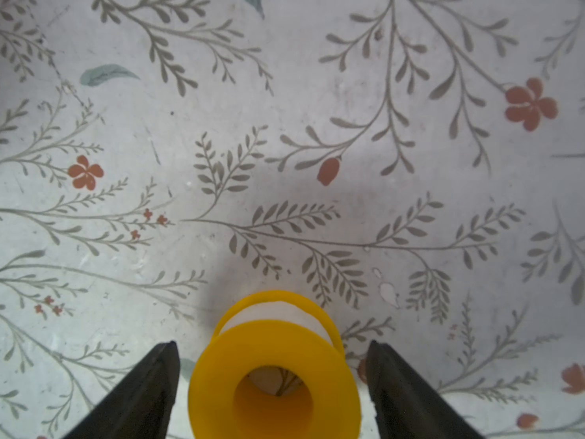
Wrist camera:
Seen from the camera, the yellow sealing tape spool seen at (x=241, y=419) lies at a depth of 8.8 cm.
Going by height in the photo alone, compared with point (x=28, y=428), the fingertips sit higher.
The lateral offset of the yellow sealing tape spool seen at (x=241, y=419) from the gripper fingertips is 1.0 cm to the left.
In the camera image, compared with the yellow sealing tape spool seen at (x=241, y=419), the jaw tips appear higher.
